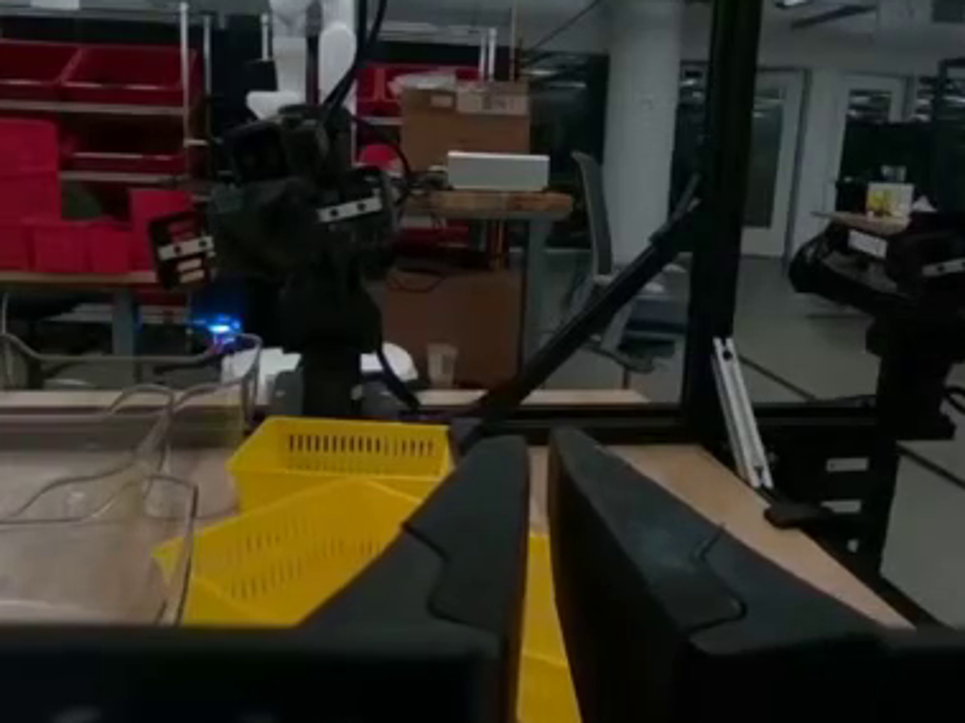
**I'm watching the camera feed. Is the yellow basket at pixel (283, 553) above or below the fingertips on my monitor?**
In the shot, the yellow basket at pixel (283, 553) is below the fingertips.

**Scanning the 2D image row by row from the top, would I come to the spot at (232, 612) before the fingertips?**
No.

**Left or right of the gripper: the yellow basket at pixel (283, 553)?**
Left for the yellow basket at pixel (283, 553).

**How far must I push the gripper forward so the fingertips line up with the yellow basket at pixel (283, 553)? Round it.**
It's 32 cm.

